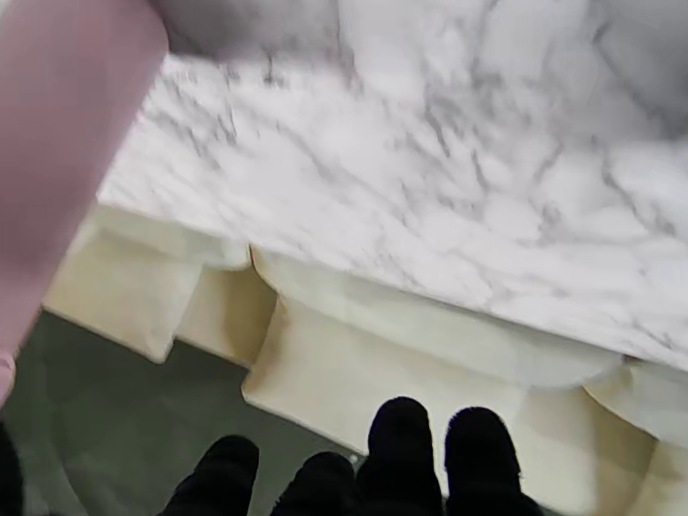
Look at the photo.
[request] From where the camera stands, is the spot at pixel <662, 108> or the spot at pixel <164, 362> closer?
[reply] The spot at pixel <662, 108>.
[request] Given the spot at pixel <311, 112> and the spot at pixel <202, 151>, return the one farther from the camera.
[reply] The spot at pixel <202, 151>.
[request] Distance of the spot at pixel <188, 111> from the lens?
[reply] 288 mm.
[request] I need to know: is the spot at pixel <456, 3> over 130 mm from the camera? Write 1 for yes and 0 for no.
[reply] 1
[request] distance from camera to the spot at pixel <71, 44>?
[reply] 176 mm.
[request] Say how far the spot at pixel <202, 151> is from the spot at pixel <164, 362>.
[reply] 411 mm.
